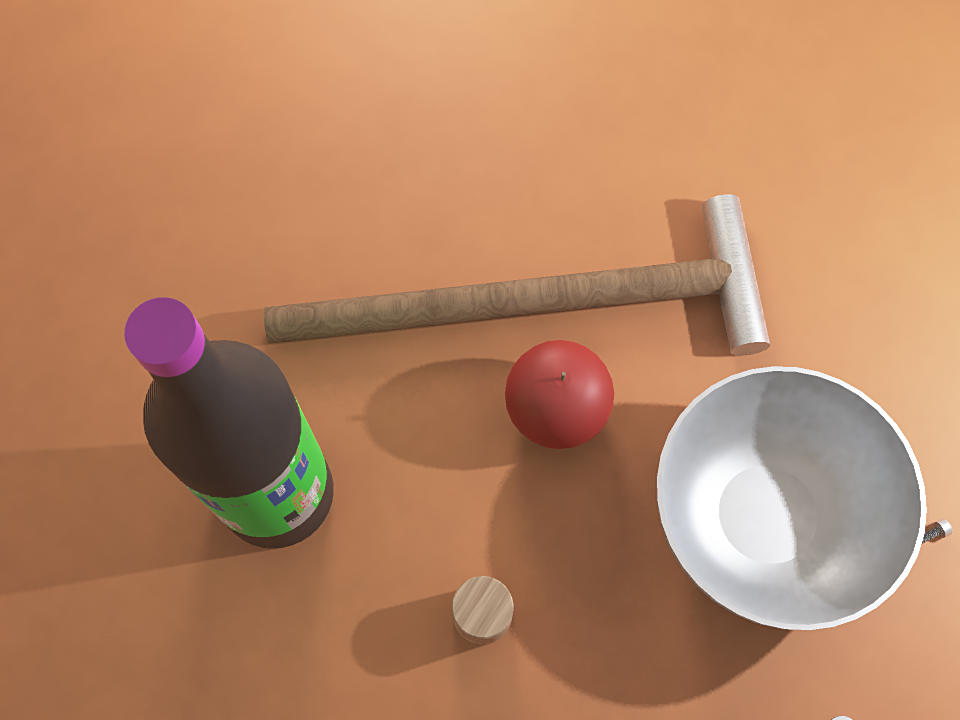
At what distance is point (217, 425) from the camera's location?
563 mm

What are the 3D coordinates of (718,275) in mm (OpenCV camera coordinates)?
(162, -57, 805)

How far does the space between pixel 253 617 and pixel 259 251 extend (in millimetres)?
255

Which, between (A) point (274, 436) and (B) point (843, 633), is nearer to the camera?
(A) point (274, 436)

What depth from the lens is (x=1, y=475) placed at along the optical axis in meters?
0.785

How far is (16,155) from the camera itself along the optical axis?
2.833ft

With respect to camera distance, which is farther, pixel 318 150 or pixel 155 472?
pixel 318 150

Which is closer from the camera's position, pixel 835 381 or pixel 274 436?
pixel 274 436

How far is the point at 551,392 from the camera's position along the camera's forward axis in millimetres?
737

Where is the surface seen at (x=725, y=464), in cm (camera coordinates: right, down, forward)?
(16.2, 6.9, 78.1)

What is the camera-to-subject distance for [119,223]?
0.845 meters

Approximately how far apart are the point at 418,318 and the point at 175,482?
19.4cm

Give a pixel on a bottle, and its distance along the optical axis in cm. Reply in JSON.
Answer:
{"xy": [229, 427], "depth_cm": 56.8}

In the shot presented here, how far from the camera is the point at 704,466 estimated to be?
77.5 centimetres

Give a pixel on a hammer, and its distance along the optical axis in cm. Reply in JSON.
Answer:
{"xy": [557, 294], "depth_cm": 80.1}

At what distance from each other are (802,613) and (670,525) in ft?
0.312

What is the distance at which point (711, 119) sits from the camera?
874 mm

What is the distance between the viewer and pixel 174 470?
594 millimetres

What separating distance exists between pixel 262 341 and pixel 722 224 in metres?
0.327
